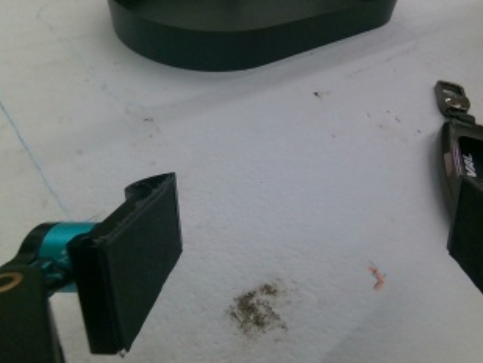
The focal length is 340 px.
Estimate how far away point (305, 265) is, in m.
0.153
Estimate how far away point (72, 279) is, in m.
0.068
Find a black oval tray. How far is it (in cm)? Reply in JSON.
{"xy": [233, 38], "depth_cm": 23.0}
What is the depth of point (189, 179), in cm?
17.6
